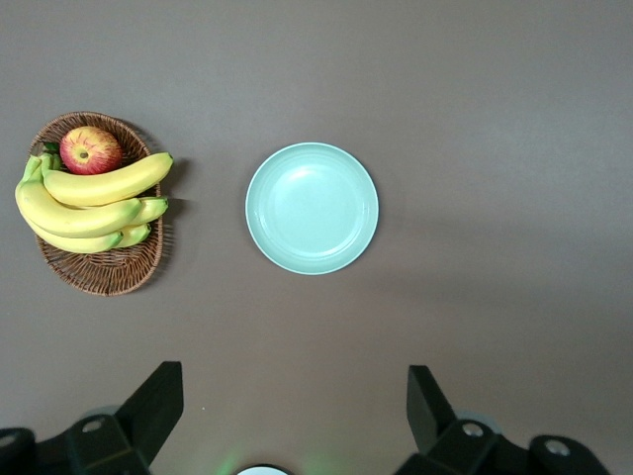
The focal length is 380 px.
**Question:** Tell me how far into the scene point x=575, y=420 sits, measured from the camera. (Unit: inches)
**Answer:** 25.6 inches.

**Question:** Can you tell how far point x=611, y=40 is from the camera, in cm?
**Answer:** 53.2 centimeters.

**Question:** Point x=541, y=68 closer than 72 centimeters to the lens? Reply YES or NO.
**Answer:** YES.

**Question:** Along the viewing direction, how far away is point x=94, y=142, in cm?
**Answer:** 52.1 centimeters.

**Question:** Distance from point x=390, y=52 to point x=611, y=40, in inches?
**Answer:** 12.1 inches.

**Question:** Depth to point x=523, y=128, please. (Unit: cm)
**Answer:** 56.0 centimeters.

